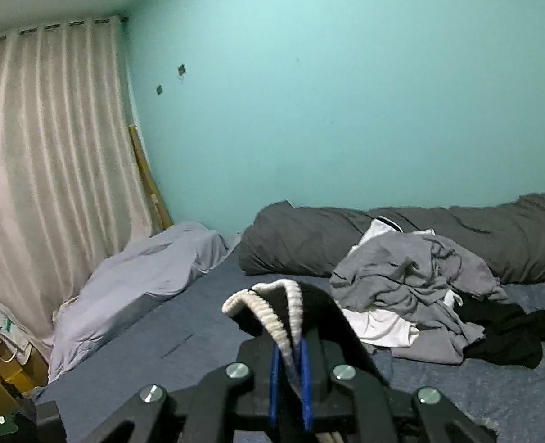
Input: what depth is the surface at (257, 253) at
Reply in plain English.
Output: 119 cm from the camera.
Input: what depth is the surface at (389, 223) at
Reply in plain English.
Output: 100 cm from the camera.
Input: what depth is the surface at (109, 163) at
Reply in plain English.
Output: 171 cm from the camera.
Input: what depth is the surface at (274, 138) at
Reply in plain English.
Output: 137 cm from the camera.
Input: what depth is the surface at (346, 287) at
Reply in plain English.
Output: 83 cm from the camera.
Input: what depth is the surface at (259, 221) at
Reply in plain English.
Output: 127 cm from the camera.
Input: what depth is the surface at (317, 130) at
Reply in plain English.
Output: 123 cm.
